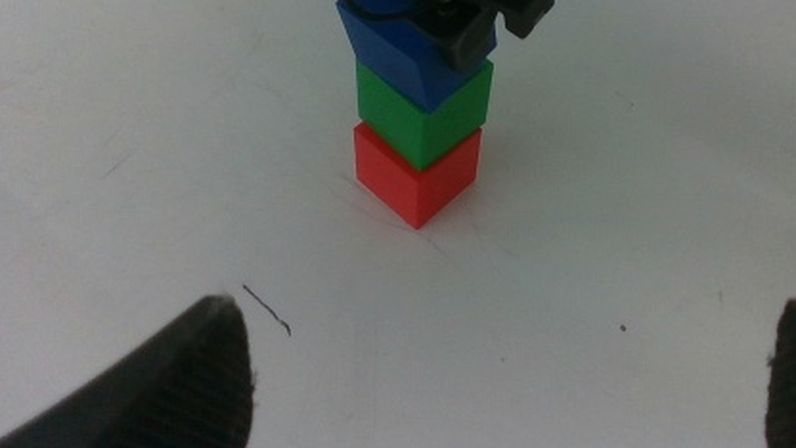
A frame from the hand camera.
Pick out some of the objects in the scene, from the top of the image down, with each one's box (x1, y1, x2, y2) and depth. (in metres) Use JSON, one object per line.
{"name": "green cube", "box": [356, 61, 494, 170], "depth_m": 0.428}
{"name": "red cube", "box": [354, 123, 482, 230], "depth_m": 0.467}

